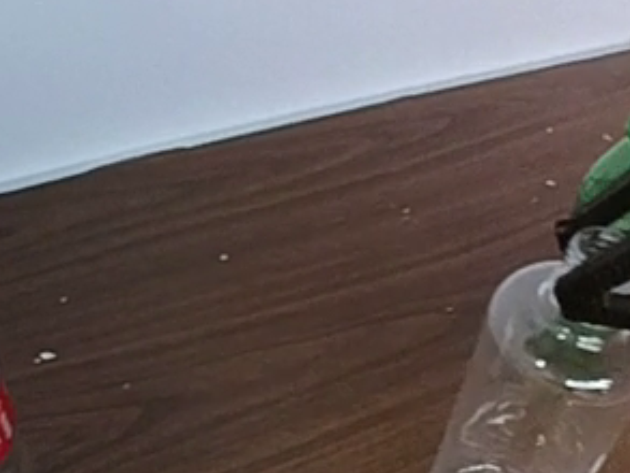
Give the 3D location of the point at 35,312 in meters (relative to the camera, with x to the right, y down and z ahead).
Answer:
(-0.177, 0.050, 0.434)

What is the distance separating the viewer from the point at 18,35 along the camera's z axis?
48.3 cm

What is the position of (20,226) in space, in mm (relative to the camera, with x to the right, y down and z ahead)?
(-214, -6, 495)

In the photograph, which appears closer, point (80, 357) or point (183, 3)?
point (80, 357)

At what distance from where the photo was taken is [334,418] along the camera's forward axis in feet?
1.300

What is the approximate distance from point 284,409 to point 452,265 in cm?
16.8

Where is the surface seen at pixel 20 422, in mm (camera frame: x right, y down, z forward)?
(-162, 106, 371)

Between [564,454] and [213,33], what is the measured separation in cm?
43.3

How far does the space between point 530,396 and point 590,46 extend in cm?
68.3

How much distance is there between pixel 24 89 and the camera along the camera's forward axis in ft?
1.674

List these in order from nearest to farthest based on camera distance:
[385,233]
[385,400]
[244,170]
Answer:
[385,400] → [385,233] → [244,170]

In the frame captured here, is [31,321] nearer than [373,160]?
Yes

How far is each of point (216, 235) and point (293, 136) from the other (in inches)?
5.53

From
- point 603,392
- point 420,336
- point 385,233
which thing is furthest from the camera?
point 385,233

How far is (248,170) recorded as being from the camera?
564 millimetres

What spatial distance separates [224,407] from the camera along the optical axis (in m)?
0.395

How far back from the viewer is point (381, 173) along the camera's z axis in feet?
1.880

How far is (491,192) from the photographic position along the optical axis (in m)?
0.565

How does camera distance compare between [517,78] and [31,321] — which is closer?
[31,321]

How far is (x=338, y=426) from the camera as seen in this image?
39.2 centimetres

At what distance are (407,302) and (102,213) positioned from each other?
228 millimetres

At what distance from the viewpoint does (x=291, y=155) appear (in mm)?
584

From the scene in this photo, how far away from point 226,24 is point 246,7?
0.84 inches
